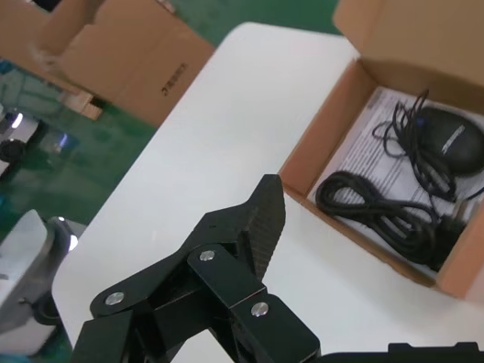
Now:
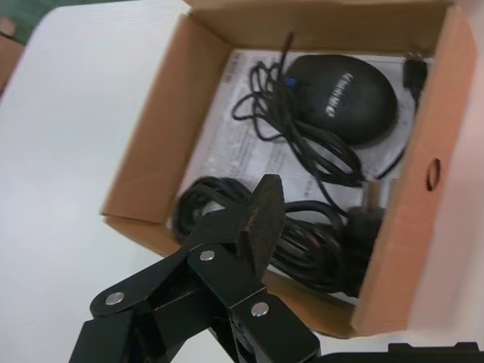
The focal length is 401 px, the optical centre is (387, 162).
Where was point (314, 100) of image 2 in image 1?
[436, 139]
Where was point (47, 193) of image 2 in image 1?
[218, 155]
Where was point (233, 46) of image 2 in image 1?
[378, 84]
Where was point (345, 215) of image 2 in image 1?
[439, 218]
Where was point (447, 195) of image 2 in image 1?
out of view
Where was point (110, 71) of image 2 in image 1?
[281, 79]
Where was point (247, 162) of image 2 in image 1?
[374, 167]
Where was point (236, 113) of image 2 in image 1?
[374, 132]
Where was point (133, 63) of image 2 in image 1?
[299, 77]
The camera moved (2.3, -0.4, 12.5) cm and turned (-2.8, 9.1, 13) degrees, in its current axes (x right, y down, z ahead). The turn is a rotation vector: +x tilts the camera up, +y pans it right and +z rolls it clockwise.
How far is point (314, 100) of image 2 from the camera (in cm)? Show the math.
Same point in image 1: (436, 139)
Lens distortion: small
Corrected for the turn = (436, 139) rotated by (2.8, -9.1, -13) degrees = (364, 116)
Shift in x = 364 - 314 = 50 px
Pixels from centre = 364 - 387 = -23 px
Depth = (focal length * move right - pixels from centre * move ahead) / shift = (401 * 2.3 - (-23) * 12.5) / 50 = (922.3 - (-287.5)) / 50 = 1209.8 / 50 = 24.2 cm
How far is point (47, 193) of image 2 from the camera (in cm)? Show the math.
Same point in image 1: (218, 155)
Lens distortion: too large to triangulate
Depth ≈ 42.0 cm
